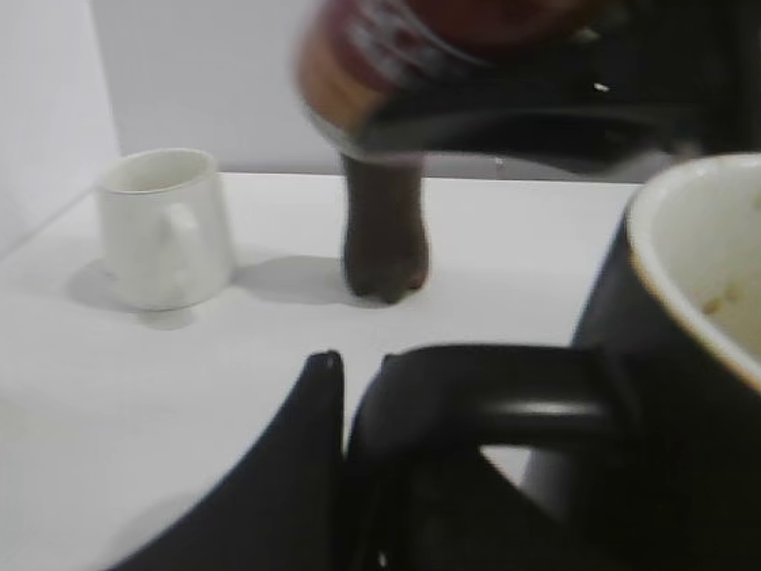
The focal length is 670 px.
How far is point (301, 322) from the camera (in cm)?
43.4
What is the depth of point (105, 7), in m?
0.640
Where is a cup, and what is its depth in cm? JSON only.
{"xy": [683, 380], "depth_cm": 6.9}
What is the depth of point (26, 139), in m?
0.566
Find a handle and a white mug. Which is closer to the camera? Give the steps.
Handle: pixel (520, 395), depth: about 7.2 cm
White mug: pixel (168, 227), depth: about 42.6 cm
Comparison: 7.2 < 42.6
Answer: handle
